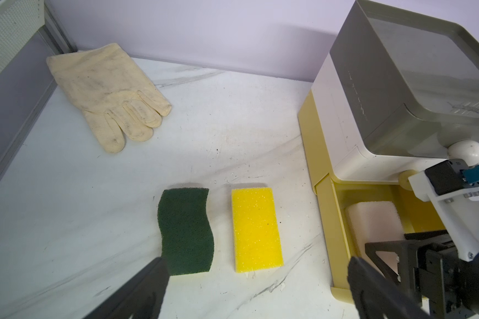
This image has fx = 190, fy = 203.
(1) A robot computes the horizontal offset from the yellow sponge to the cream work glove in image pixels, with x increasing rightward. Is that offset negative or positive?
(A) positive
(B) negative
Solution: (B)
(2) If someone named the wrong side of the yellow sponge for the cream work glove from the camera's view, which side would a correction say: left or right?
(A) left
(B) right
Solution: (A)
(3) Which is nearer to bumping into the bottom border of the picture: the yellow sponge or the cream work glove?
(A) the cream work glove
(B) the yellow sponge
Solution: (B)
